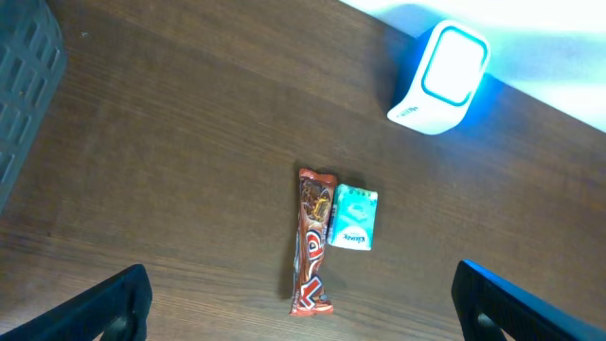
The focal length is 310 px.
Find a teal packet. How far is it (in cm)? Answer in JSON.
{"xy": [354, 206], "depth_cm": 37.8}
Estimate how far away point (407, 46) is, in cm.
46.6
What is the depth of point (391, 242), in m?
0.426
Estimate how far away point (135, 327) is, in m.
0.087
